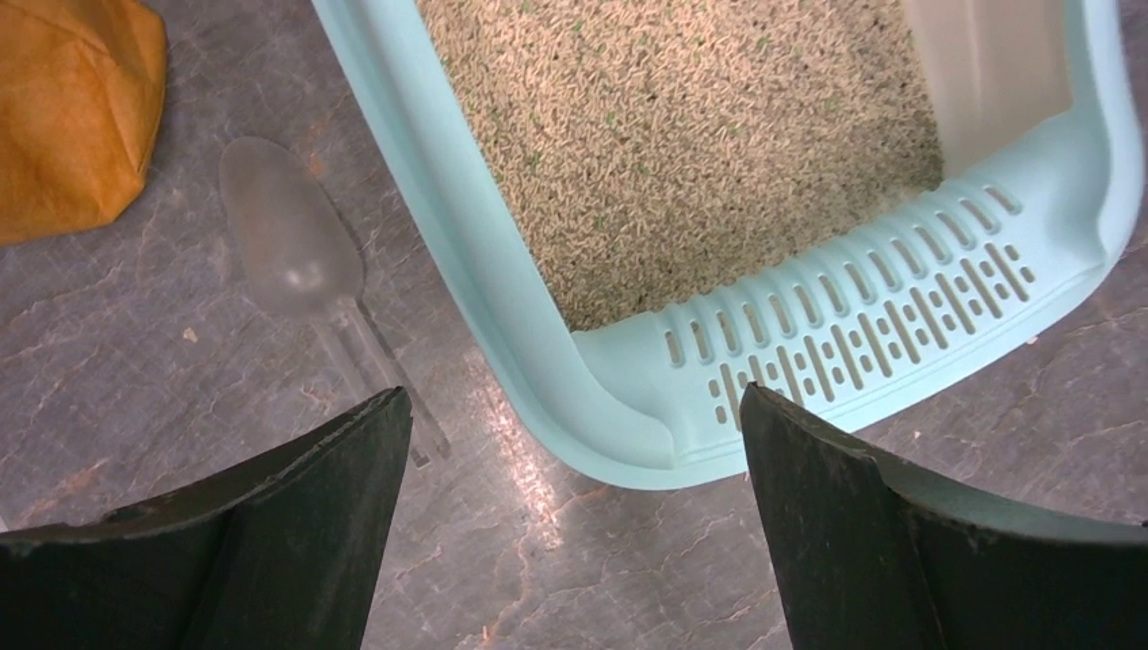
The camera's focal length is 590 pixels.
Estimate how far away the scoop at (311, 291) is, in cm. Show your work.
Real size ≈ 16.0 cm
Opposite edges: (252, 137), (348, 386)
Apparent size = sqrt((348 - 252)^2 + (386 - 137)^2) = 267 px
Distance = focal length * real size / apparent size = 590 * 16.0 / 267 = 35.4 cm
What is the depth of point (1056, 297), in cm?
27.2
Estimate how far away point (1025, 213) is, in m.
0.27
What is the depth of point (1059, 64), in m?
0.27
